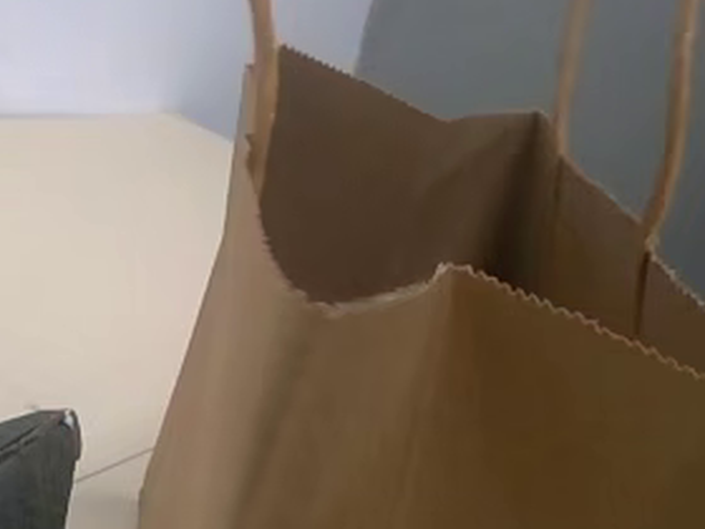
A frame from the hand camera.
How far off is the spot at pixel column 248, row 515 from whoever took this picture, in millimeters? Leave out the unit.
114
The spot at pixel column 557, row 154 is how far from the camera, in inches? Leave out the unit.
9.6
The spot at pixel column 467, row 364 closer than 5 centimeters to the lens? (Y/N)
N
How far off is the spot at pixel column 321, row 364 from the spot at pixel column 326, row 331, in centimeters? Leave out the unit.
0.4
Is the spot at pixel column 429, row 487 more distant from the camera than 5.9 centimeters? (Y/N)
Y
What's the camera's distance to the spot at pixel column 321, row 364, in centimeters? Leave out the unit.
10.6
